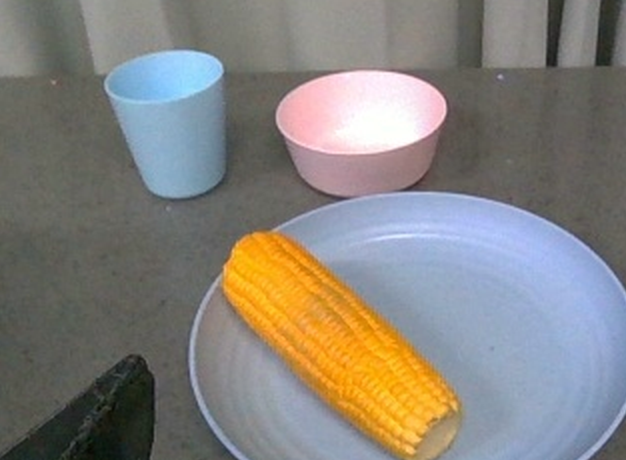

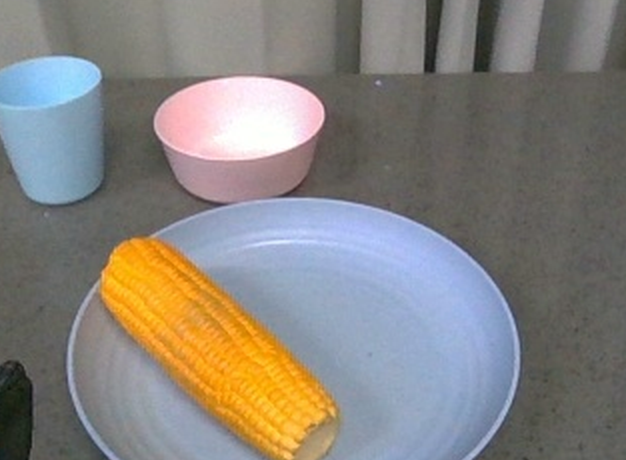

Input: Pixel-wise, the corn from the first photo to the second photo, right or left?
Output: Left.
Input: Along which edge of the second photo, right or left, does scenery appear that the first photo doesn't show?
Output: Right.
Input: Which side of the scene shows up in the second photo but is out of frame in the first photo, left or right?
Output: Right.
